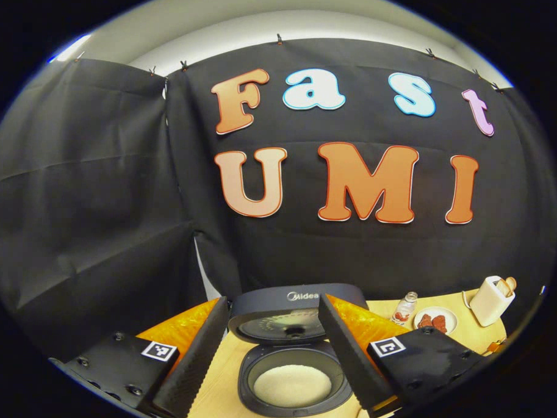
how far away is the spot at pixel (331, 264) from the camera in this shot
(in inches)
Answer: roughly 29.8 inches
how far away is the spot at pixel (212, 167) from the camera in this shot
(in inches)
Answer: roughly 35.9 inches
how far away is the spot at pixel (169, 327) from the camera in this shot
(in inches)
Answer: roughly 3.4 inches
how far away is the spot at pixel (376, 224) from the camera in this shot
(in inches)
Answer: roughly 25.6 inches
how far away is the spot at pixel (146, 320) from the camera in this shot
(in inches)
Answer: roughly 22.8 inches
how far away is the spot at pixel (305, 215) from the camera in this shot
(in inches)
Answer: roughly 29.5 inches
